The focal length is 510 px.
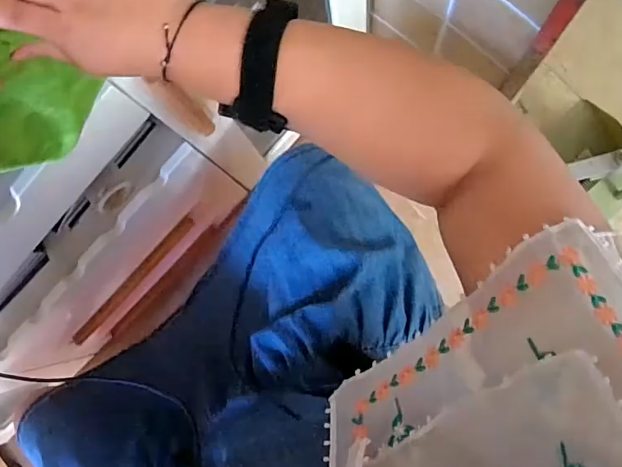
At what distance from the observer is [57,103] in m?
0.35

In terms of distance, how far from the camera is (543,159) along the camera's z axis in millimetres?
259

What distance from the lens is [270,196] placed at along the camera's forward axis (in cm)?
61.8

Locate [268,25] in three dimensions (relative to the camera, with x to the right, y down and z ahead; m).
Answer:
(-0.020, -0.121, 0.280)

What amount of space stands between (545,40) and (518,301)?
470 millimetres

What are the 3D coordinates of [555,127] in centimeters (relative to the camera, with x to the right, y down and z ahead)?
(62.6, -24.1, 113.8)

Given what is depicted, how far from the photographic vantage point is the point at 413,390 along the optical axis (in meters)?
0.27

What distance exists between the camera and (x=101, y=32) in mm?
273

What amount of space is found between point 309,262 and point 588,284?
1.214 ft

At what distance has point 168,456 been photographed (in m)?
0.57

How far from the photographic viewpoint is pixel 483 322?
0.25 metres

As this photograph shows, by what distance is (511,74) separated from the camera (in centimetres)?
69.6

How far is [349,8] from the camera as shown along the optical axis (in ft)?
2.48

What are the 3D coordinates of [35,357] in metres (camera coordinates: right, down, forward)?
(-0.434, 0.212, 0.717)
